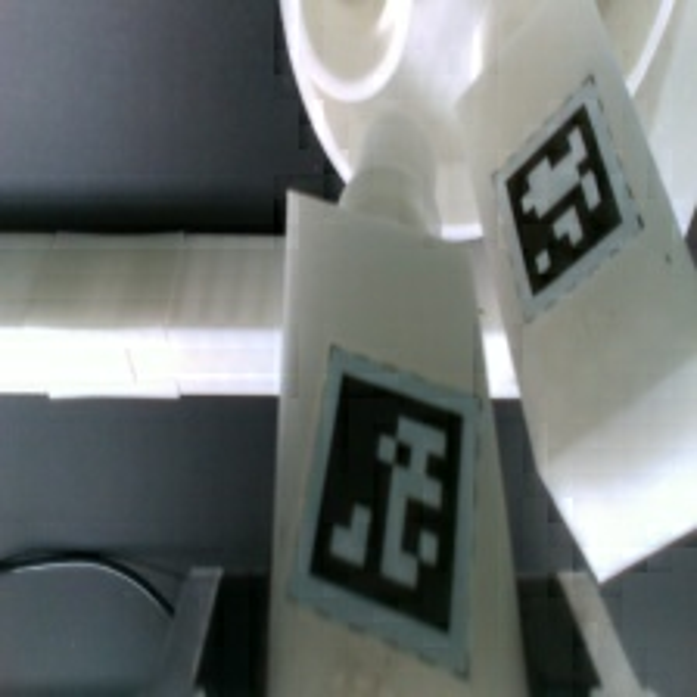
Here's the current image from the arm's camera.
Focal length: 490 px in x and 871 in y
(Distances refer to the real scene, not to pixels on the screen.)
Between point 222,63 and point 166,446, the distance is 12.9 cm.
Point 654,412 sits 9.5 cm from the camera.
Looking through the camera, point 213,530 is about 28.1 cm away.
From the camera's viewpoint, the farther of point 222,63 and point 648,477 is point 222,63.
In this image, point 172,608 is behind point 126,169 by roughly 12.8 cm.
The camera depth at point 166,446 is 25.1 cm.
